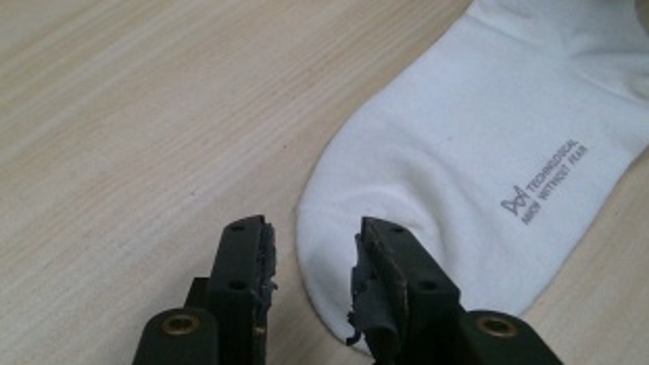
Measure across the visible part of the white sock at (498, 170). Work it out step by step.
Actual size ≈ 8.0 cm
Edges: (398, 78), (575, 240)
Apparent size = √((575 − 398)² + (240 − 78)²) = 240 px
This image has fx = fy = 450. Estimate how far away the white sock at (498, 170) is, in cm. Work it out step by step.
Depth = focal length × actual size / apparent size = 450 × 8.0 / 240 = 15.0 cm
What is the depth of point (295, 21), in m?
0.175
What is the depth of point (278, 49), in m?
0.168
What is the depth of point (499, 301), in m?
0.131
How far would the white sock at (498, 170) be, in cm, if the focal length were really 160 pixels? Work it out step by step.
Depth = focal length × actual size / apparent size = 160 × 8.0 / 240 = 5.3 cm
